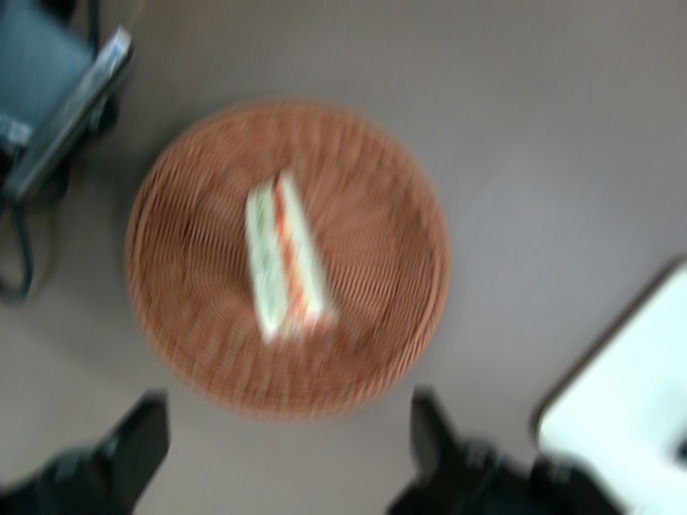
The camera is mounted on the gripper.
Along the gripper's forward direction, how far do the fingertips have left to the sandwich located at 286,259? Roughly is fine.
7in.

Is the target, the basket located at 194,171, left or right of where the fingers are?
Left.

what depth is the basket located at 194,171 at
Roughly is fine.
15in.

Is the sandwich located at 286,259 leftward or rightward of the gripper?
Left.

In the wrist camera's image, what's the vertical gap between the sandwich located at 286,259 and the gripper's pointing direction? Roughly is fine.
1in up.

